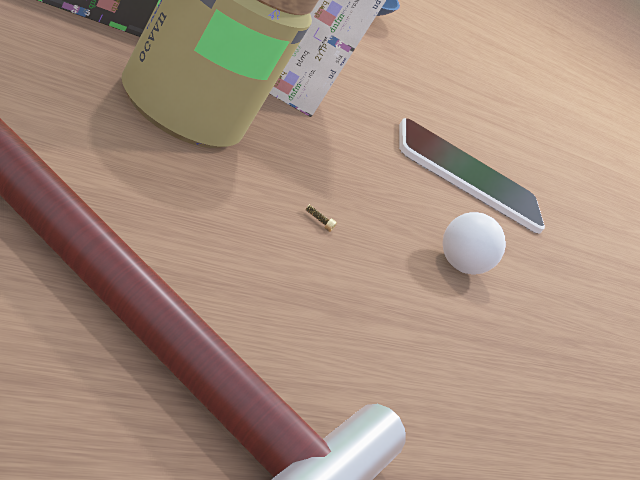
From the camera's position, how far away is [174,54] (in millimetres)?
531

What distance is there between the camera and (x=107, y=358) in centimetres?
37.9

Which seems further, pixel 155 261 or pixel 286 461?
pixel 155 261

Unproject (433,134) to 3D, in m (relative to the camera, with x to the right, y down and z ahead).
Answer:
(0.100, -0.093, 0.804)

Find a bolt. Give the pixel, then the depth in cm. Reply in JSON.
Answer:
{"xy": [322, 218], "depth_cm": 57.1}

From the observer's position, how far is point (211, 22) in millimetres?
517

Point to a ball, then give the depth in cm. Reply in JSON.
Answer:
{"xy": [474, 243], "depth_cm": 60.6}

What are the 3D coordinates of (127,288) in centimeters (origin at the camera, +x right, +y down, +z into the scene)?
(-8.2, 2.1, 38.8)

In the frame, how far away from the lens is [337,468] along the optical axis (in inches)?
14.23

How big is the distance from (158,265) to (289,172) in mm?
180

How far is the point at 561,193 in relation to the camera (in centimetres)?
90.4

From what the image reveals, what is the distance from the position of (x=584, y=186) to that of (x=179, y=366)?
68.9 centimetres

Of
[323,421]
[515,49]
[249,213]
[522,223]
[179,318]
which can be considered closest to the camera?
[179,318]

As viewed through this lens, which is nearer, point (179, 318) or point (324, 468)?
point (324, 468)

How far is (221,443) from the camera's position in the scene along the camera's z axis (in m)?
0.377

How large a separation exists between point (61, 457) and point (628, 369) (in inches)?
18.09

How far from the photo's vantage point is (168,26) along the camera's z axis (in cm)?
53.1

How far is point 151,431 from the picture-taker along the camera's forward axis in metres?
0.361

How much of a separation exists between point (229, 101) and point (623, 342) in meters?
0.360
